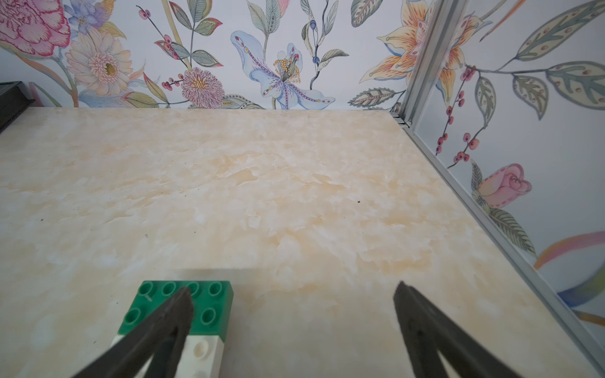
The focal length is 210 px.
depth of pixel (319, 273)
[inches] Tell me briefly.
8.1 in, roughly.
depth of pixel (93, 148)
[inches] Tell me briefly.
13.8 in, roughly.
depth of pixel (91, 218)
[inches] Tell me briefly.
9.7 in, roughly.
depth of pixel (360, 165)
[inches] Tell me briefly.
13.3 in, roughly.
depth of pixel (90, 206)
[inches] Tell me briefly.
10.2 in, roughly.
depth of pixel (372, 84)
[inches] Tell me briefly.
17.9 in, roughly.
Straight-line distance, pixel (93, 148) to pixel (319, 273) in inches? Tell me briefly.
Straight line: 16.1 in.
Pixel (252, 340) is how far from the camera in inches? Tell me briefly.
6.4 in from the camera.
